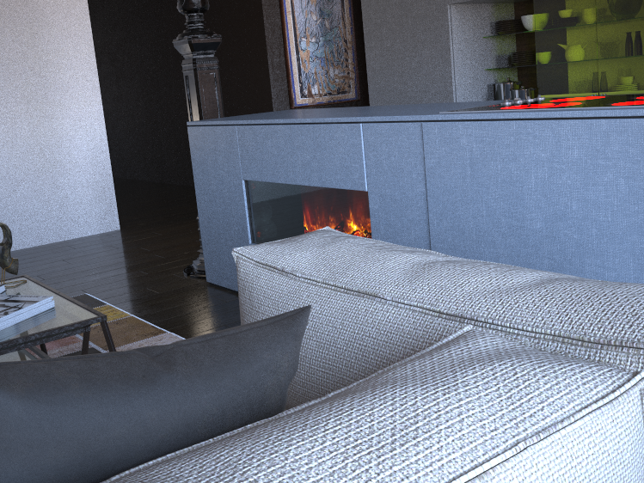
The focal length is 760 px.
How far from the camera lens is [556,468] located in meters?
0.72

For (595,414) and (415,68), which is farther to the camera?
(415,68)

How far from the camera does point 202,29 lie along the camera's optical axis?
398cm

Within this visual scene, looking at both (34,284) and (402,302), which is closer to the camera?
(402,302)

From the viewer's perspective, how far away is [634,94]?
2.40 meters

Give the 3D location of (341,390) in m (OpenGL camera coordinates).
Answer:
(0.02, -0.17, -0.89)

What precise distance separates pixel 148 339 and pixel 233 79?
4.31m

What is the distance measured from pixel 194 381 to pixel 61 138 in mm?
5095

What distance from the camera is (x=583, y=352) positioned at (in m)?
0.95

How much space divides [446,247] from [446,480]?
1.86 meters

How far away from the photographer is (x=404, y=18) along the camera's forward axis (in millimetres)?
5648

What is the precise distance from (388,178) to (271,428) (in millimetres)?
1970

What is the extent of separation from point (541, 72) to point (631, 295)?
448cm

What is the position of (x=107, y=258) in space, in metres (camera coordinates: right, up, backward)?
(-1.36, -0.11, -4.86)

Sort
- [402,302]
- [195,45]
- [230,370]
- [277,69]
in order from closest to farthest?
[230,370] → [402,302] → [195,45] → [277,69]

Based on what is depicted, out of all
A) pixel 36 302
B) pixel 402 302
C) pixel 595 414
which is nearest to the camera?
pixel 595 414

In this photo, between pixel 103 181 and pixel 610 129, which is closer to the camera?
pixel 610 129

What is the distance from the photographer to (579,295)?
1044 mm

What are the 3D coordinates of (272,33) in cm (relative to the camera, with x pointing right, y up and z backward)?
(-43, 178, -648)

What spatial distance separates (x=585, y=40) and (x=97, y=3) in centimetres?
640

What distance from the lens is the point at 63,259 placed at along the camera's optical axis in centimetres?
494

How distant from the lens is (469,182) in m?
2.35

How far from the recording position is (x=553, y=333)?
99cm
